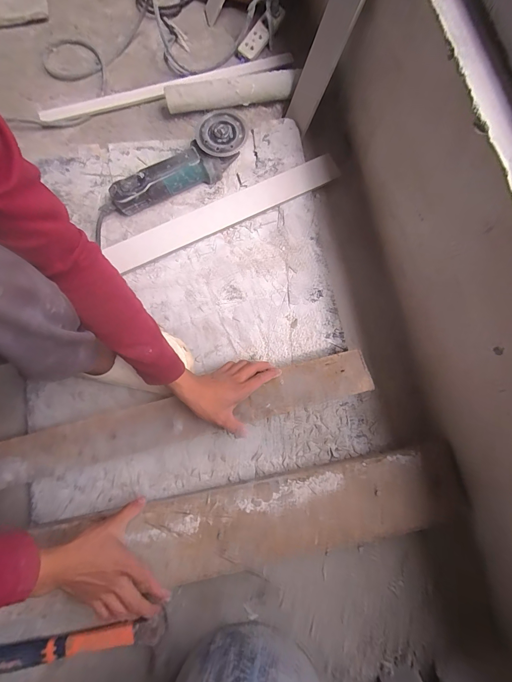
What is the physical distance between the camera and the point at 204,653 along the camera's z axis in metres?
0.496

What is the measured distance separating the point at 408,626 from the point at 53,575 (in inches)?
21.52

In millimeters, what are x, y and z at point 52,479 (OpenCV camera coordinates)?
(-358, 242, 571)

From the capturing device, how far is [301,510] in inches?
20.13

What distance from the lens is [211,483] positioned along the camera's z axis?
1.845 ft

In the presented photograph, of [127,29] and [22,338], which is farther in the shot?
[127,29]

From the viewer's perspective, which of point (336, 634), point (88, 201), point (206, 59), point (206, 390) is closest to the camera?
point (206, 390)

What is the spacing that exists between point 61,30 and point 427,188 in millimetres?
923

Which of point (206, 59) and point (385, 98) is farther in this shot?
point (206, 59)

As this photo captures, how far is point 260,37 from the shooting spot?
0.673 m

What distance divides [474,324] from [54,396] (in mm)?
705

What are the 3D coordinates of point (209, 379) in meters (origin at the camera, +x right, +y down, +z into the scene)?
(-0.074, 0.060, 0.508)

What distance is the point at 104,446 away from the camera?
1.761 ft

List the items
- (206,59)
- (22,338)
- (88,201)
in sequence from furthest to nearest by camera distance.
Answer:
(206,59)
(88,201)
(22,338)

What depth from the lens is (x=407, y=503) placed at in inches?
20.02

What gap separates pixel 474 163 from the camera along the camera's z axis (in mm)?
353

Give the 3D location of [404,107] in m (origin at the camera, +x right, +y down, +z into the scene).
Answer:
(0.240, -0.378, 0.484)

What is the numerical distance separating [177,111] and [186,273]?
35.8cm

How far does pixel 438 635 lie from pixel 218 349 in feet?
1.942

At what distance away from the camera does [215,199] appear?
644mm

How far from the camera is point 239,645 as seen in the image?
485mm

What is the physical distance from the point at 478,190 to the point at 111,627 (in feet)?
2.733

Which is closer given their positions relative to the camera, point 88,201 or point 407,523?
point 407,523
